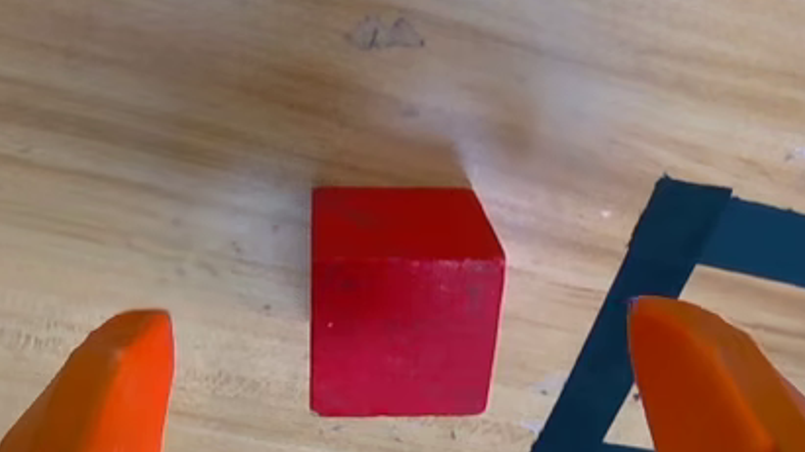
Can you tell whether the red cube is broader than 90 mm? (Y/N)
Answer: N
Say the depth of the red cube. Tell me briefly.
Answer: About 160 mm from the camera.
